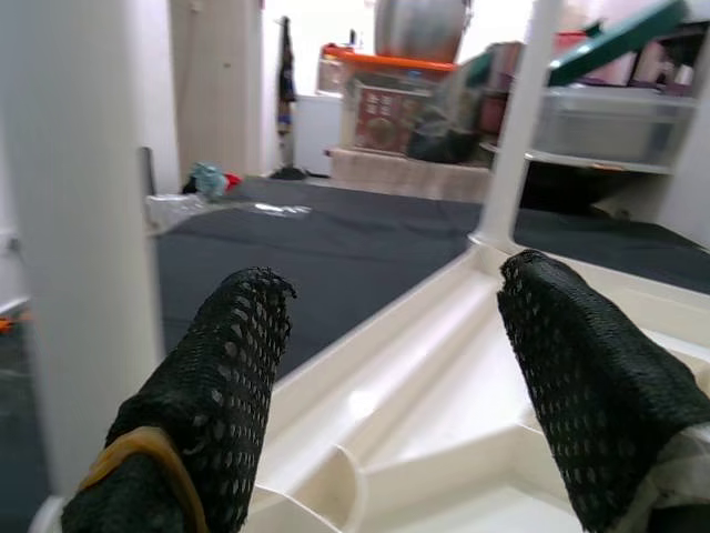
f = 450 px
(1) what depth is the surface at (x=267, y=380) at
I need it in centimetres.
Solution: 8.5 centimetres.
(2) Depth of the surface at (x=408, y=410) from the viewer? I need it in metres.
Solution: 0.261 metres.
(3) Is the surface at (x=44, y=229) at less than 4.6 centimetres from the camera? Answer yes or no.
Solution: No.
